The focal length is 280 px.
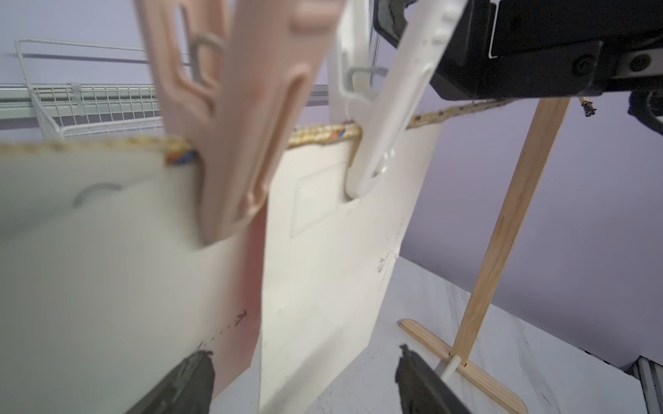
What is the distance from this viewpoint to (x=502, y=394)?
482mm

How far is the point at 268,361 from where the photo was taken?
0.096m

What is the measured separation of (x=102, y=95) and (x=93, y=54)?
0.045m

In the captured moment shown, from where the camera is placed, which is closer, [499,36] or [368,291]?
[368,291]

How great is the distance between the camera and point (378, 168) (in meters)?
0.085

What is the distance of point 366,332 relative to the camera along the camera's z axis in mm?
174

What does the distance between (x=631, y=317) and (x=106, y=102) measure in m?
0.992

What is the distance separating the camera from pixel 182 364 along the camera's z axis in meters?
0.076

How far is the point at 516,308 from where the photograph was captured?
0.728 metres

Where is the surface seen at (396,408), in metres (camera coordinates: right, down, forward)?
(0.101, 0.300, 0.446)

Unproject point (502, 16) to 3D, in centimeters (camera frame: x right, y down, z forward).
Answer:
(9.4, -9.9, 16.2)

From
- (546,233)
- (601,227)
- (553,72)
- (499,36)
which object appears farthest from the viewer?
(546,233)

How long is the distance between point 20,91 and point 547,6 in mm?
465

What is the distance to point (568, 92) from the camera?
0.134 m

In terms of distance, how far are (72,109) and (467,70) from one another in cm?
42.1

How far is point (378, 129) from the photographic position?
0.075 meters

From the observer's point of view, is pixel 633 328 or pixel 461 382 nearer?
pixel 461 382

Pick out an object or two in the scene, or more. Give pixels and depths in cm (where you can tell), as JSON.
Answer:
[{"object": "pink clothespin", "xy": [247, 116]}, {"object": "white clothespin", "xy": [387, 107], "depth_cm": 7.1}, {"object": "string", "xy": [323, 134]}, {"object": "wooden post", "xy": [510, 222], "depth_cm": 39.7}, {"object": "hanging postcard", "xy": [327, 245], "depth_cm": 9.2}]
